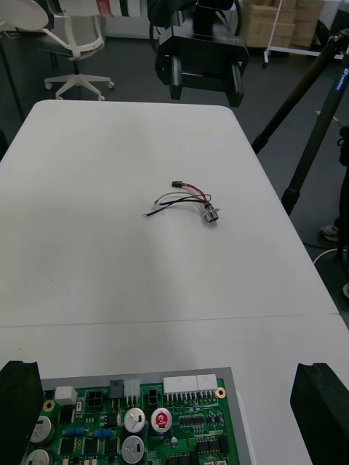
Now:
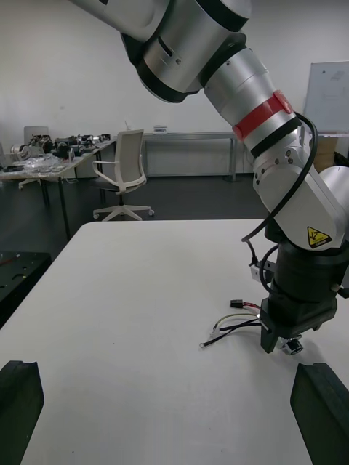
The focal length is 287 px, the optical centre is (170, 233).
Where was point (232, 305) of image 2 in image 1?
[173, 185]
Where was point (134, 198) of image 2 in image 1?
[92, 66]
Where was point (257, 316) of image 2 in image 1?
[191, 194]
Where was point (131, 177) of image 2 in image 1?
[86, 39]
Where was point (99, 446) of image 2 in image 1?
[70, 277]
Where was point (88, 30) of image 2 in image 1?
out of view
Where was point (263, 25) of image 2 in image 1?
out of view
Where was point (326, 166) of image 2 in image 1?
[307, 40]
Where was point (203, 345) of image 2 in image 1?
[145, 215]
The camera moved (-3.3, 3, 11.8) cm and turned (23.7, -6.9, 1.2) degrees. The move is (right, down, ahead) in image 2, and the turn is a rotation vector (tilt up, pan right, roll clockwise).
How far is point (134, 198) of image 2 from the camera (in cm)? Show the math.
Same point in image 1: (92, 66)
Lens distortion: small
Corrected for the turn = (92, 66) rotated by (-23.7, 6.9, -1.2) degrees = (134, 203)
Disparity in y = 203 - 198 = 5 px, too small to triangulate
Depth by eye ≈ 403.6 cm
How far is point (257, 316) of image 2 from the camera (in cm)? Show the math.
Same point in image 1: (191, 194)
Lens distortion: small
Corrected for the turn = (191, 194) rotated by (-23.7, 6.9, -1.2) degrees = (228, 315)
Disparity in x = 228 - 257 = -29 px
Pixels from centre = 228 - 170 = 58 px
Depth = (focal length · move right - pixels from centre · move ahead) / disparity = (287 · (-3.3) - 58 · 11.8) / (-29) = (-947.1 - 684.4) / (-29) = -1631.5 / (-29) = 56.3 cm
